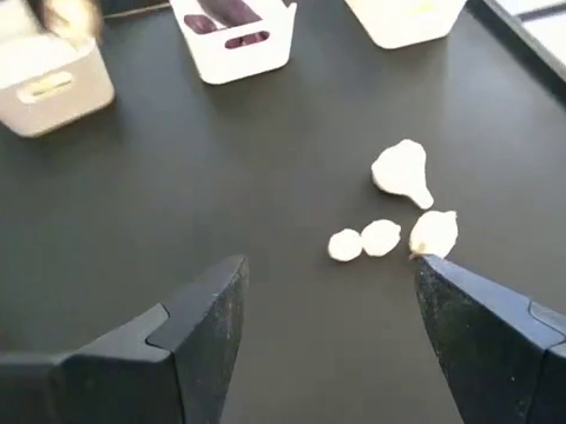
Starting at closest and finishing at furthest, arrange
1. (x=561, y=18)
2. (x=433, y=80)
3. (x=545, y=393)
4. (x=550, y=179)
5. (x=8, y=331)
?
(x=545, y=393), (x=8, y=331), (x=550, y=179), (x=433, y=80), (x=561, y=18)

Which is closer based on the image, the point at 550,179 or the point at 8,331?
the point at 8,331

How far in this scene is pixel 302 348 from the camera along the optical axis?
1.146 feet

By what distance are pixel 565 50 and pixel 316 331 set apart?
2212 millimetres

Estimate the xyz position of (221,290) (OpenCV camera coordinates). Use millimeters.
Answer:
(-13, 16, 82)

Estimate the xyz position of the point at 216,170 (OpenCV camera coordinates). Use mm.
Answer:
(-75, -48, 444)

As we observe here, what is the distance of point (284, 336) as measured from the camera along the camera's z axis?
0.355 m

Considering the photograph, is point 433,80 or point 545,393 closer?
point 545,393

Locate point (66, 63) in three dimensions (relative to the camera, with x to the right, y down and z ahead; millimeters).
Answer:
(-231, -159, 421)

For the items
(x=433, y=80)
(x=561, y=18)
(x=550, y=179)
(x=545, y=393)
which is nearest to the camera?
(x=545, y=393)

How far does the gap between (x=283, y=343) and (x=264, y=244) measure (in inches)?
3.96

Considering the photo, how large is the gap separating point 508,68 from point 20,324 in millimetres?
653

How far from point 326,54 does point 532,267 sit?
1.227 ft

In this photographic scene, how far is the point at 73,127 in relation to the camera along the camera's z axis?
479mm

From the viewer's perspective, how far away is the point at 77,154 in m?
0.459

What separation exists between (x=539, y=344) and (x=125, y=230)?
40.7 cm

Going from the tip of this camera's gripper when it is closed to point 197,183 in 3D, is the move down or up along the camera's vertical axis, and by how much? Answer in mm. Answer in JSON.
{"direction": "up", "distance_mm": 51}

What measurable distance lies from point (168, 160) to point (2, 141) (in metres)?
0.201

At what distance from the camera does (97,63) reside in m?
0.442

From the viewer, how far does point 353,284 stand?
0.376m

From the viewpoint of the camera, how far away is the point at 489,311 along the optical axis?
0.229 feet

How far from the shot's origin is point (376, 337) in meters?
0.352

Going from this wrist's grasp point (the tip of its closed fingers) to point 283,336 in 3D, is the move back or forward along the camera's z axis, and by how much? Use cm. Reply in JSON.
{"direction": "forward", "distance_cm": 24.6}

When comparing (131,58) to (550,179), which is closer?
(550,179)

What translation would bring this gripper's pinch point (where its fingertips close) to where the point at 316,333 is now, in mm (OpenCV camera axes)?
(14, 95, 246)

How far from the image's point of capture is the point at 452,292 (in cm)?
8.3

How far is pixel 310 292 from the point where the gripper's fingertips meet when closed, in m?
0.272
